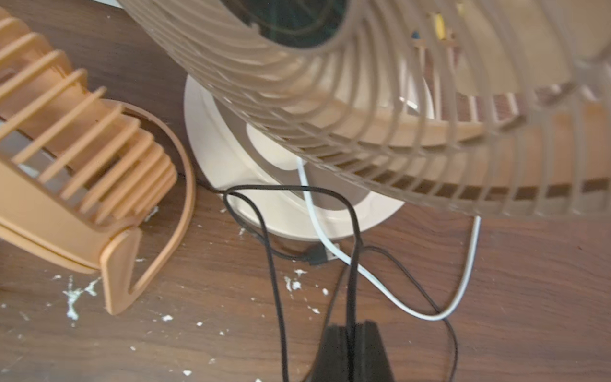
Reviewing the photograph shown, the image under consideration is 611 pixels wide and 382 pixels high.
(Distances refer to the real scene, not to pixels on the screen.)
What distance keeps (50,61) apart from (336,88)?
135mm

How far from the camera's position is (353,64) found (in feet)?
0.262

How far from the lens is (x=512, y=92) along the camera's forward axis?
0.066 m

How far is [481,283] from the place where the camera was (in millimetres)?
283

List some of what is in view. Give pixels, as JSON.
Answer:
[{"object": "thin black cable", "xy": [356, 253]}]

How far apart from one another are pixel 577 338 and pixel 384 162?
12.14 inches

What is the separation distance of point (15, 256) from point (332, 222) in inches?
8.78

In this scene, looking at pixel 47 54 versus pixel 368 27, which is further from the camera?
pixel 47 54

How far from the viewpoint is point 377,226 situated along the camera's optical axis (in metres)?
0.282

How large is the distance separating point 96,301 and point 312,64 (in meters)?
0.241

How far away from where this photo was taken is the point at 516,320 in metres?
0.280

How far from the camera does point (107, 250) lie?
0.553 feet

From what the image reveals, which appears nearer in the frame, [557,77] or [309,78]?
[557,77]

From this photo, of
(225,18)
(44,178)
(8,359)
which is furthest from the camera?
(8,359)

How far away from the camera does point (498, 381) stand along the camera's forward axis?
26.7 centimetres

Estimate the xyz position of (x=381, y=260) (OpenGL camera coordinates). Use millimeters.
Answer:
(67, -54, -277)

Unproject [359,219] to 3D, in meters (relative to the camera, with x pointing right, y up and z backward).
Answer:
(0.045, -0.021, -0.262)

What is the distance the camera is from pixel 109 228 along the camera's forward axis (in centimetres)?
16.8
